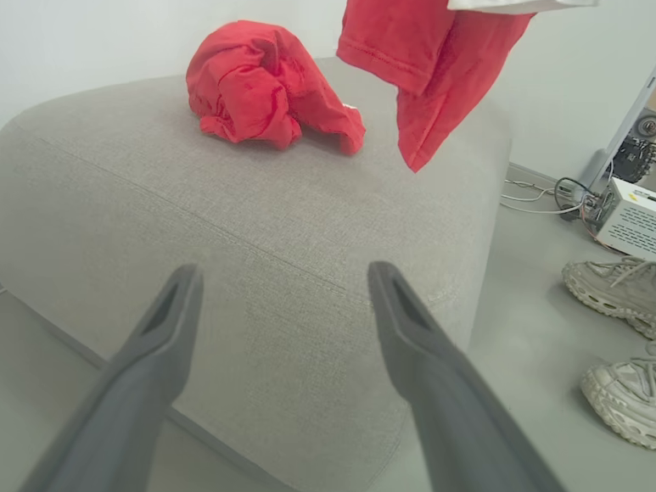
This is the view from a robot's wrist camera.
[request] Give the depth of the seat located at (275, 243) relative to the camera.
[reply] Relative to the camera, the seat located at (275, 243) sits at a depth of 13 in.
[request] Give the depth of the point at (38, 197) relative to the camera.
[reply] Relative to the camera, the point at (38, 197) sits at a depth of 15 in.
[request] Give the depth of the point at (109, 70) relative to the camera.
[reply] Relative to the camera, the point at (109, 70) sits at a depth of 26 in.
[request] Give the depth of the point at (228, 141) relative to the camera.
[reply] Relative to the camera, the point at (228, 141) sits at a depth of 16 in.
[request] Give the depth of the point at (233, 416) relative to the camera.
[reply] Relative to the camera, the point at (233, 416) sits at a depth of 15 in.
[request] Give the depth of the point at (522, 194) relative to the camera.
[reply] Relative to the camera, the point at (522, 194) sits at a depth of 58 in.
